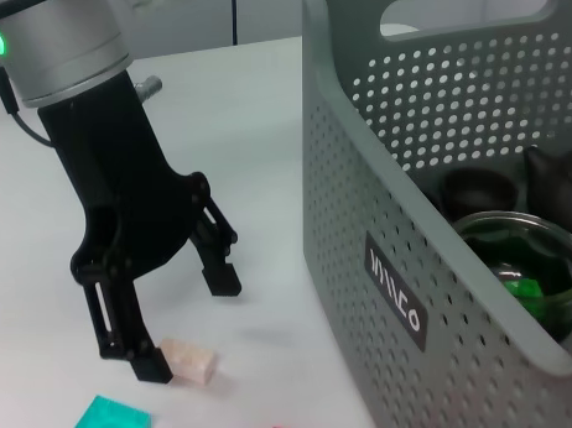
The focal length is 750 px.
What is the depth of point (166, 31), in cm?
88.0
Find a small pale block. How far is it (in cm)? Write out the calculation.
Position in the image: (193, 363)
Opposite edges: (181, 376), (191, 344)
Size in the image = √((191 − 181)² + (376 − 344)²) = 34 px
Physical size ≈ 1.9 cm
Depth = focal length × physical size / size in the image = 750 × 1.9 / 34 = 41.9 cm
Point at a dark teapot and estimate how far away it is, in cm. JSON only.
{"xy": [567, 186], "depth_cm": 46.8}
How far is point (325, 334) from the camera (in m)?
0.433
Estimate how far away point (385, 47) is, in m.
0.454
